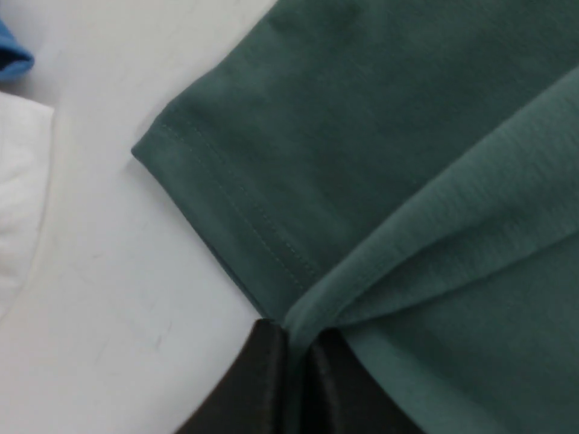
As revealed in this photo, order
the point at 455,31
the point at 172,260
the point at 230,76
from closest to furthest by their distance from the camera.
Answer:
the point at 455,31 < the point at 230,76 < the point at 172,260

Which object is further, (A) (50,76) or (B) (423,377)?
(A) (50,76)

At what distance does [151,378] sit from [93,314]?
0.113 feet

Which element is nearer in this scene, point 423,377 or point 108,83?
point 423,377

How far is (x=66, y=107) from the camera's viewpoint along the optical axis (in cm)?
20.5

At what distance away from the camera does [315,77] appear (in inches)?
6.23

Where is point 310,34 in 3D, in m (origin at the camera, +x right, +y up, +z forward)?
(0.006, 0.053, 0.158)

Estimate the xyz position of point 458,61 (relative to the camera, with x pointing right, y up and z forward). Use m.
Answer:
(0.044, 0.041, 0.144)

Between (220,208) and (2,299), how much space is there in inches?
4.59

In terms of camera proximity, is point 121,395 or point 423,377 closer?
point 423,377

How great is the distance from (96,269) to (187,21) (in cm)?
9.8

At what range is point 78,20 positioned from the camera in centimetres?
19.9

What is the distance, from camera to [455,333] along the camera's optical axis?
0.482ft

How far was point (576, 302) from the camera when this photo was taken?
13.6 cm

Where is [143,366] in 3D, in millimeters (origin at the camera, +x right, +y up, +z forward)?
(-56, -57, 207)

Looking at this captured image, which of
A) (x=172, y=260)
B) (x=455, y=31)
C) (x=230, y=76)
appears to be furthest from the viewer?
(x=172, y=260)

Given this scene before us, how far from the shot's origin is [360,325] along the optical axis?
15.7 centimetres

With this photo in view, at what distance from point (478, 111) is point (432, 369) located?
7.2 cm

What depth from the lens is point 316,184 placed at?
16.4 centimetres

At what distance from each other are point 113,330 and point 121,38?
0.357 ft

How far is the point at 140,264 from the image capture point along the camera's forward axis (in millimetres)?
202

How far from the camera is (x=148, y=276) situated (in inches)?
7.92

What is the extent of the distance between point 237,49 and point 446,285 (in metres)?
0.095
